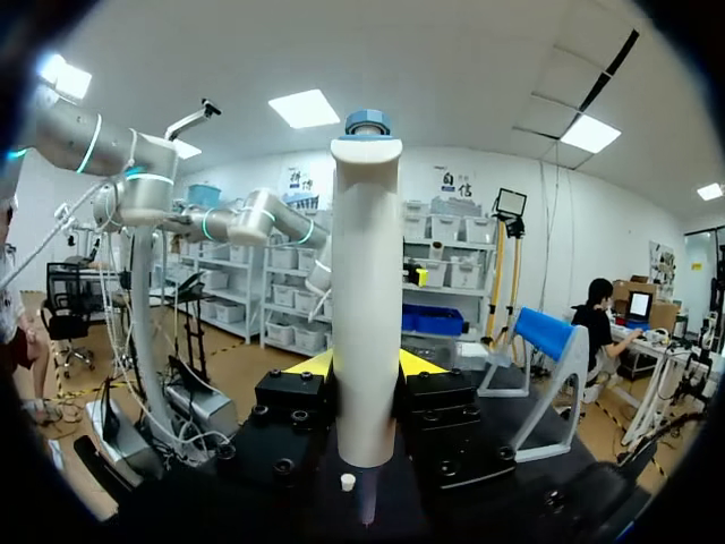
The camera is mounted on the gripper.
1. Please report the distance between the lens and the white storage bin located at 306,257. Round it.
243 cm.
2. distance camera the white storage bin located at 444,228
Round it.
210 cm.
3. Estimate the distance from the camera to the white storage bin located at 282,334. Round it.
238 cm.
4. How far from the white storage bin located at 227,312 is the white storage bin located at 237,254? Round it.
81 cm.
